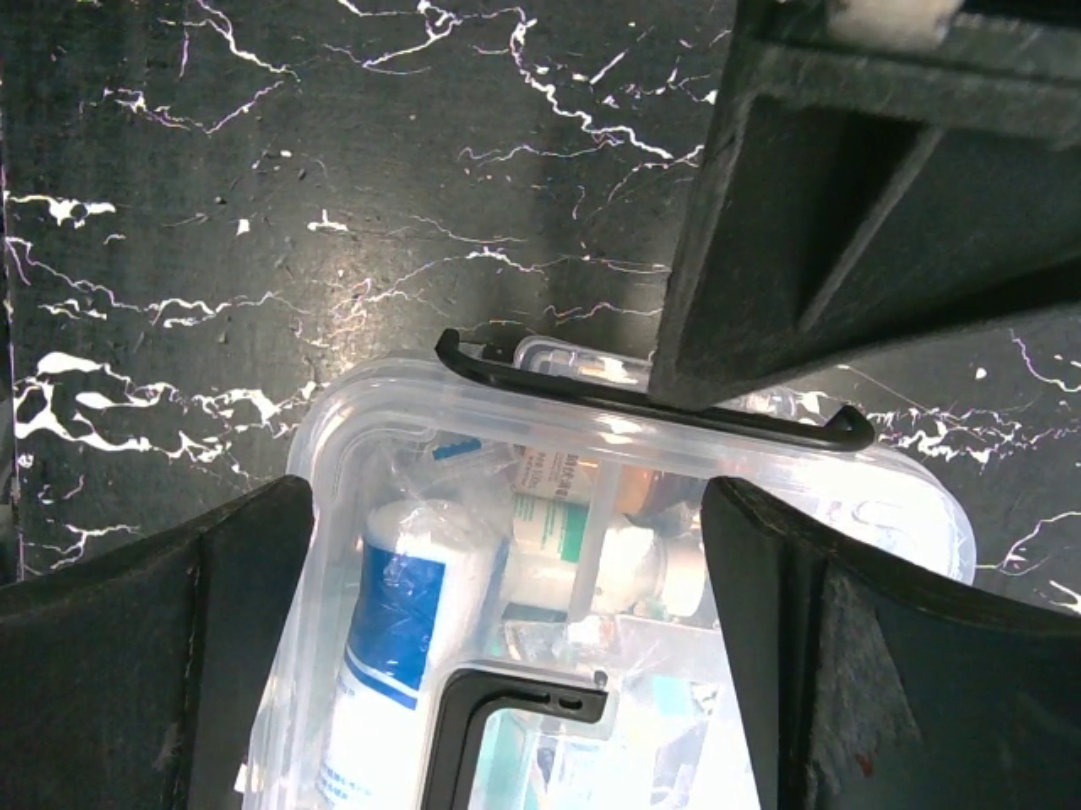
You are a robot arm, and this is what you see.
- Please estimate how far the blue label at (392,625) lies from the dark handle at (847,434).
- 11.6 centimeters
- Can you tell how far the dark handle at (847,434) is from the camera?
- 15.6 centimeters
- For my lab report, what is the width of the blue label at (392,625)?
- 1.9 centimeters
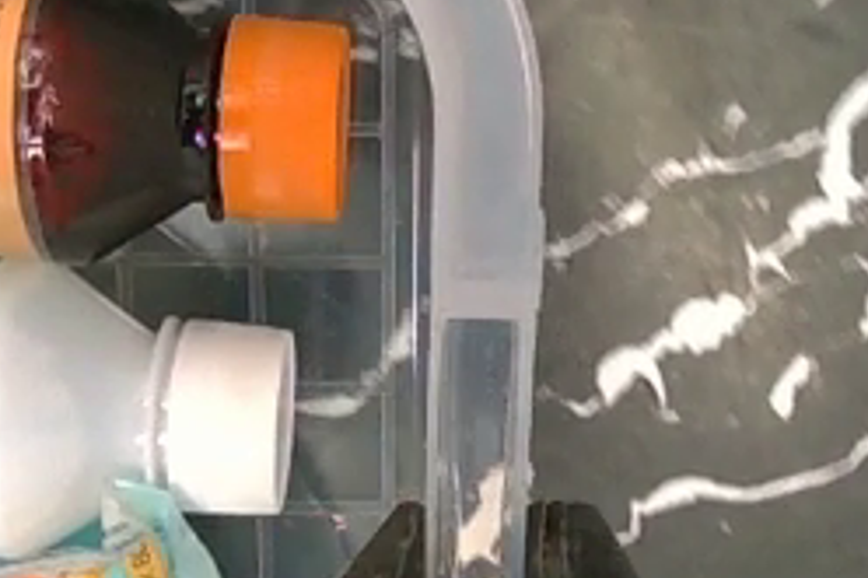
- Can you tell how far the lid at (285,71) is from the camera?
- 18.7 centimeters
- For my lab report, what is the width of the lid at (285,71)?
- 1.7 centimeters
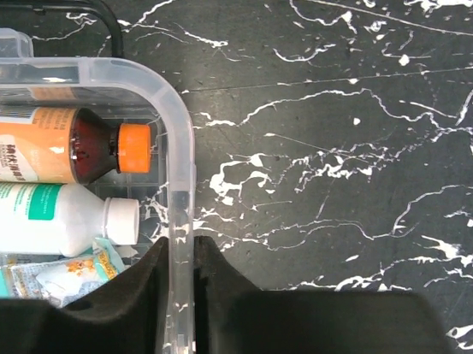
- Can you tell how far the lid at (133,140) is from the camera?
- 18.8 centimeters
